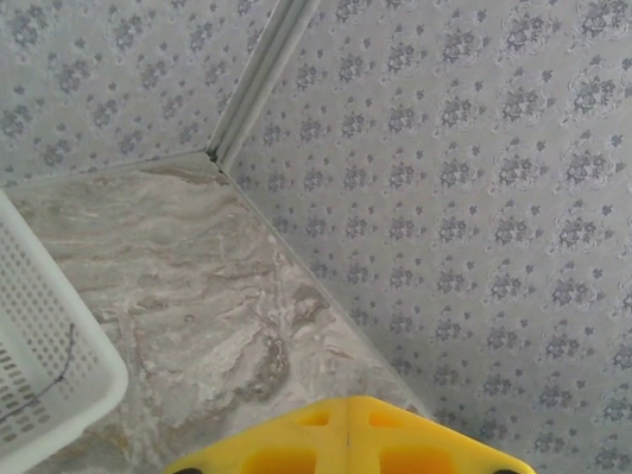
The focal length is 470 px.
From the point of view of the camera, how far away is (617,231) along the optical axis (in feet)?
1.870

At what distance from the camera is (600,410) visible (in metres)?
0.641

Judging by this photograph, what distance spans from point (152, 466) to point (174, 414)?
0.062m

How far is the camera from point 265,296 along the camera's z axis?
73.6cm

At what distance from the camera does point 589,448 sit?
2.183 feet

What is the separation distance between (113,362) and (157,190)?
37.6 centimetres

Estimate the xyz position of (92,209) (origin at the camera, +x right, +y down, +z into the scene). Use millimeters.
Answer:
(-317, -39, 677)

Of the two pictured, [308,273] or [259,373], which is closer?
[259,373]

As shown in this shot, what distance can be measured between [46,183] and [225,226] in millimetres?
262

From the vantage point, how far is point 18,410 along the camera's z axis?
471mm

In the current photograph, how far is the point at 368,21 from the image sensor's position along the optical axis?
68.9 centimetres

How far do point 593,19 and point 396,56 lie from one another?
25.7 cm

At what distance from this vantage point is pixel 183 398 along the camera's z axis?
1.862 ft

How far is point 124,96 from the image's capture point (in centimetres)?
67.2

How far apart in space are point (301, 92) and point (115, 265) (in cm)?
40.6

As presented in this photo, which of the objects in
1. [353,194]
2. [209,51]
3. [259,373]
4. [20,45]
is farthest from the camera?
[353,194]

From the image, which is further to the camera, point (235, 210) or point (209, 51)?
point (235, 210)

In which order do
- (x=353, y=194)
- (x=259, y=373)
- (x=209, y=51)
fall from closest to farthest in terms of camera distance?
(x=259, y=373)
(x=209, y=51)
(x=353, y=194)

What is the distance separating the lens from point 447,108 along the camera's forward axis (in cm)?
65.7

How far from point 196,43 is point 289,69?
170 millimetres

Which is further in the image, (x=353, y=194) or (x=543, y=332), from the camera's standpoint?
(x=353, y=194)

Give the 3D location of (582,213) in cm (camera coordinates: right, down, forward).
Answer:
(34.8, -3.1, 58.8)

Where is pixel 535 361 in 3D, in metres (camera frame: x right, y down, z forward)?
(0.330, 0.188, 0.679)
